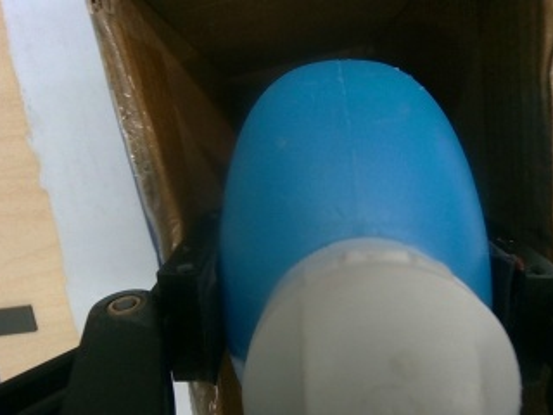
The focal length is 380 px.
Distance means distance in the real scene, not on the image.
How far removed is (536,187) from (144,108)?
0.096 meters

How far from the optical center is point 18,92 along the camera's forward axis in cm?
26.5

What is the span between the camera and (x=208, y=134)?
140 mm

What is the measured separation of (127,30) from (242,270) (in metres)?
0.059

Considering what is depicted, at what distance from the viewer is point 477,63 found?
0.107 m

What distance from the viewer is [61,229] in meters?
0.274

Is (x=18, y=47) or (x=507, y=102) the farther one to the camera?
(x=18, y=47)

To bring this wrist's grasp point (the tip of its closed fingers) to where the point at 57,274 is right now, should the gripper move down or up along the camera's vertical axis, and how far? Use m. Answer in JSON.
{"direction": "down", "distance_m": 0.041}

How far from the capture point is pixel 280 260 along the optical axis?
7.1 centimetres

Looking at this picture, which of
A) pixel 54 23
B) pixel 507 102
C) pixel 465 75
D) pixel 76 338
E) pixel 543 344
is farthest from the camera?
pixel 76 338

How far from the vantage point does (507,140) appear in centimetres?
9.4

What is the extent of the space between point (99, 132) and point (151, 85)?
0.187 metres

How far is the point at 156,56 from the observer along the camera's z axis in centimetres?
10.3

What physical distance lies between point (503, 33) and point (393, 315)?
0.278ft

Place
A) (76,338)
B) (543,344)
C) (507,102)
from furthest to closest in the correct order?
(76,338) > (507,102) > (543,344)

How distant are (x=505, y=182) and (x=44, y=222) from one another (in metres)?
0.295

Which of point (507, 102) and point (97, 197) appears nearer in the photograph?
point (507, 102)

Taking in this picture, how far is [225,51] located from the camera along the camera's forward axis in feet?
0.570

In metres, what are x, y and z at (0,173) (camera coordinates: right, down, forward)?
(-0.193, -0.024, 0.278)

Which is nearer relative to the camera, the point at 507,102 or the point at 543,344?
the point at 543,344

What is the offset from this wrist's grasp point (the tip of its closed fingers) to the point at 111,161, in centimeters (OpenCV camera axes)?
(-12.8, -3.8, 14.8)

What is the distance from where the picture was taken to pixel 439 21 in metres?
0.130

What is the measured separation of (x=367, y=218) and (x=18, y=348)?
1.094ft

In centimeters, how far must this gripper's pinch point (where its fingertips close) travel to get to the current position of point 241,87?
15.5

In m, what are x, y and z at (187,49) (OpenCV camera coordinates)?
(-0.032, -0.058, 0.140)

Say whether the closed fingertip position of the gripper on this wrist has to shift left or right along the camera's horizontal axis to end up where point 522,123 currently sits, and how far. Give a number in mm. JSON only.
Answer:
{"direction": "right", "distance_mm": 44}

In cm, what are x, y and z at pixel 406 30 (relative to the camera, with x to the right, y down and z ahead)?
(5.9, -8.0, 16.5)
